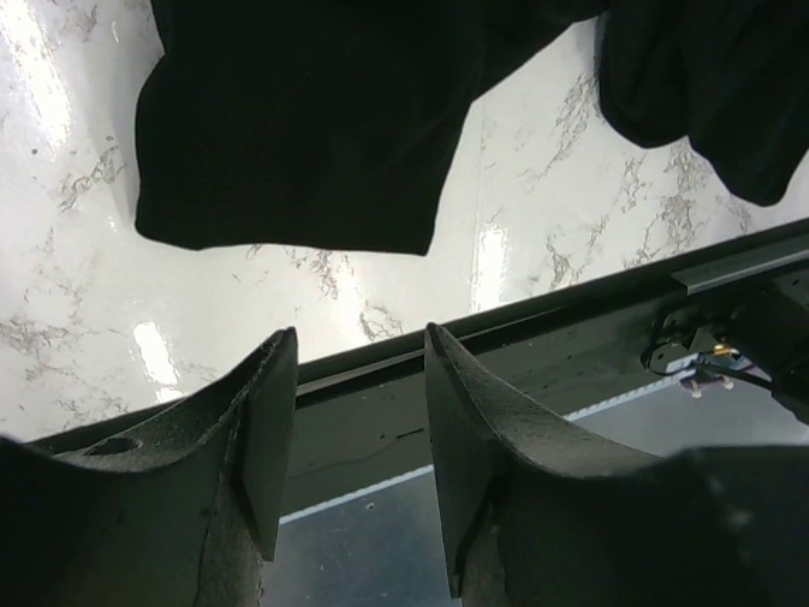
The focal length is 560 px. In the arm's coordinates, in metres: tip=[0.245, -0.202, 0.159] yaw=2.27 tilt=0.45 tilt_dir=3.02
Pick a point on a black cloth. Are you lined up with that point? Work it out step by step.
Black cloth: at (317, 79)
Spot straight below the gripper: (265, 165)
Offset right in the image: about 0.021 m
Offset up in the image: about 0.040 m
Image right, in the arm's axes = (cos(yaw), sin(yaw)) = (cos(2.27), sin(2.27)) = (-0.644, 0.765)
Image up, in the arm's axes = (-sin(yaw), cos(yaw)) = (-0.765, -0.644)
Move = offset right * image right + offset up * image up = 0.021 * (-0.644, 0.765) + 0.040 * (-0.765, -0.644) = (-0.044, -0.010) m
New position = tip + move = (0.245, -0.202) + (-0.044, -0.010) = (0.201, -0.212) m
Distance to move = sqrt((-0.044)^2 + (-0.010)^2) = 0.045 m
Lined up (within 0.02 m)? 0.045 >= 0.02, so no
